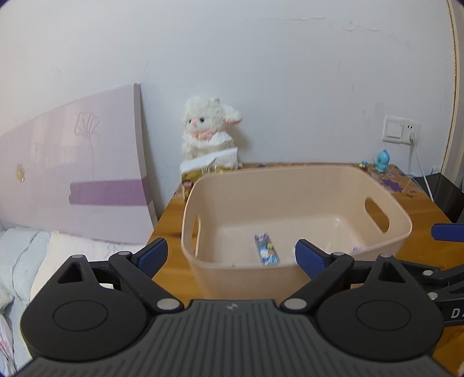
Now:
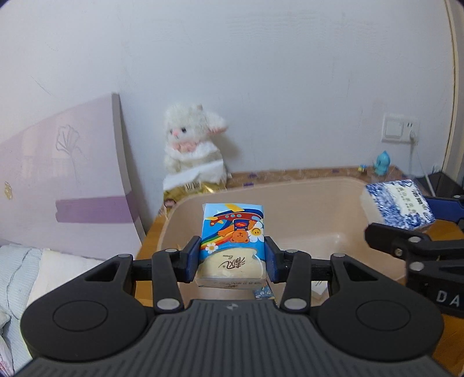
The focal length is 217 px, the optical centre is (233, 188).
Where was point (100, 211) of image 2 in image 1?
[115, 193]
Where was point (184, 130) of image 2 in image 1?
[202, 120]
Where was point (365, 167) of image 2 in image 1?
[366, 163]
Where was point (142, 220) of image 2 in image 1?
[156, 205]
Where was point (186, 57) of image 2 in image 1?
[206, 54]
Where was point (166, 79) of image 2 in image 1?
[186, 73]
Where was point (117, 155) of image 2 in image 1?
[136, 141]
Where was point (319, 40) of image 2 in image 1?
[327, 44]
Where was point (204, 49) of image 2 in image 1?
[222, 48]
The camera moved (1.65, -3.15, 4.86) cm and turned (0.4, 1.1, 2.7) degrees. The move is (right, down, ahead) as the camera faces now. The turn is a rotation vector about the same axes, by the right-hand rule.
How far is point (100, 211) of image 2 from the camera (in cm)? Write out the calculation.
Same point in image 1: (115, 193)
Lens distortion: too large to triangulate
Depth ≈ 60.1 cm
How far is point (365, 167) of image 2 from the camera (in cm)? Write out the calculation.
Same point in image 1: (366, 163)
Lens distortion: too large to triangulate
Depth ≈ 55.9 cm
